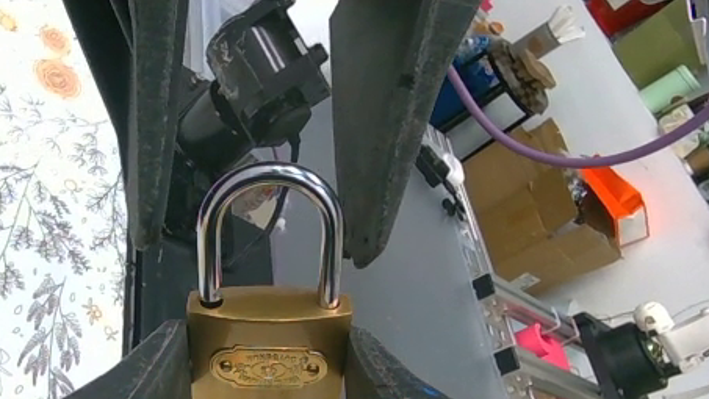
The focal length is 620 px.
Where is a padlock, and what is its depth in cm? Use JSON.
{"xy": [269, 343], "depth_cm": 13.8}
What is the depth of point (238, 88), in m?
0.437
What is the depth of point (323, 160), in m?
0.688
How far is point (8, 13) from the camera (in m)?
0.459
